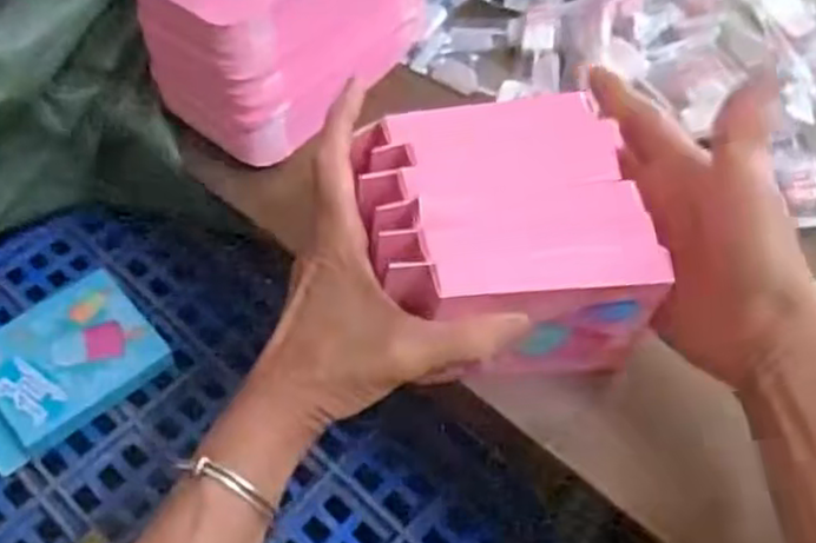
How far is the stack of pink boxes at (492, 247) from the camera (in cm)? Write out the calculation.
Edge pixels: (369, 253), (668, 253)
Physical size: about 14.2 cm
Size in the image = 668 - 369 = 299 px
Focal length: about 850 px
Distance = focal length * physical size / size in the image = 850 * 14.2 / 299 = 40.4 cm
